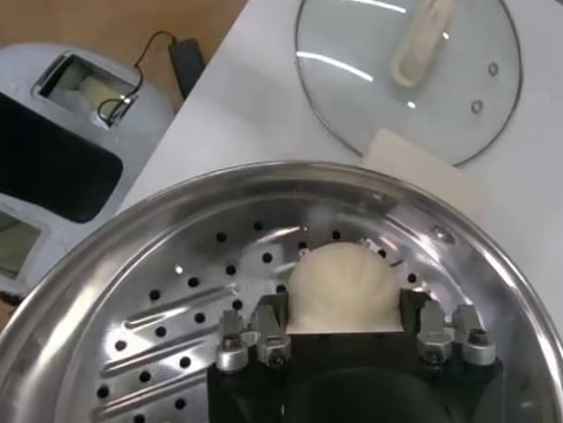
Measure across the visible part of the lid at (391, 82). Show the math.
Real span: about 26.7 cm
Edges: (301, 82), (519, 82)
Span in pixels = 519 - 301 = 218 px
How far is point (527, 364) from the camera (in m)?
0.21
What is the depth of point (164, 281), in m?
0.24
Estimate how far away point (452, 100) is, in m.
0.45
